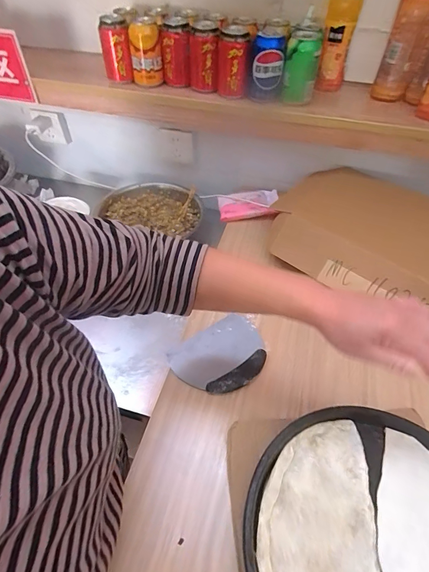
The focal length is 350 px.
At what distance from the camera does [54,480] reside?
25.3 cm

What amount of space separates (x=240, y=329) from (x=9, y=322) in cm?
40.2

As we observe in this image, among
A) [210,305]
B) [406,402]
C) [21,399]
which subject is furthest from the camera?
[406,402]

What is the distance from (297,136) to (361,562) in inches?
27.64

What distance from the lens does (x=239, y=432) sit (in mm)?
480

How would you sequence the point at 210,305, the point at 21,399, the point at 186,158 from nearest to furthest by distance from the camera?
the point at 21,399 < the point at 210,305 < the point at 186,158

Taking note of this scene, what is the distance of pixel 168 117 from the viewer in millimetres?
769

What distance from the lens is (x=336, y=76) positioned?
73.9 cm

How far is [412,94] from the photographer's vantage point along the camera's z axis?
0.718m

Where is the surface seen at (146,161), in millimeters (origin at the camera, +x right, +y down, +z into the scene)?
(-186, -340, 946)

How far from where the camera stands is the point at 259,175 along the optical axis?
2.827 feet

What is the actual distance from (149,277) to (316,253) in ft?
1.166

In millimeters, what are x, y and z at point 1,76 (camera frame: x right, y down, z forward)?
(-490, -482, 799)

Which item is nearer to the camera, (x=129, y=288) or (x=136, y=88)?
(x=129, y=288)

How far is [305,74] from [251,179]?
263 mm

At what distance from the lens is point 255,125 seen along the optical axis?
2.383 feet

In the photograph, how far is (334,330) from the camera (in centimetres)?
35.1

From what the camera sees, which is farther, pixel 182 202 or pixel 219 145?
pixel 182 202

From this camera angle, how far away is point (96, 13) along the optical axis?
3.117ft

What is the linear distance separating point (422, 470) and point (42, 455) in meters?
0.417

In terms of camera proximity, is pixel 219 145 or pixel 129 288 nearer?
pixel 129 288

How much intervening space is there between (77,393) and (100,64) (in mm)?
841

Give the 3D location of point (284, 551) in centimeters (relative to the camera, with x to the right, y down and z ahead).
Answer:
(7.2, 27.5, 35.9)
